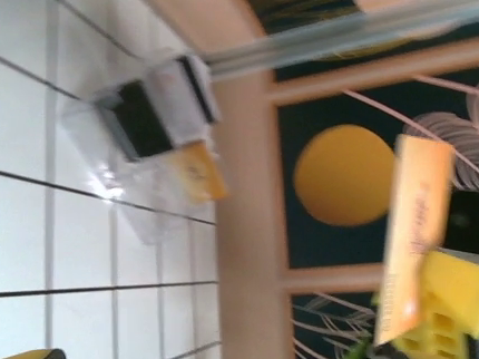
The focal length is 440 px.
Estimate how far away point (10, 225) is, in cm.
37.0
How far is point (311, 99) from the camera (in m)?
0.810
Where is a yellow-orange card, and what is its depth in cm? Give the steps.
Pixel: (426, 162)
Opposite edges: (405, 331), (426, 139)
Apparent size = √((426 − 405)² + (331 − 139)²) = 193 px
True size ≈ 8.5 cm
Distance = focal length × true size ÷ apparent size = 440 × 8.5 ÷ 193 = 19.4 cm
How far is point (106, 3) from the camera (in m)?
0.536
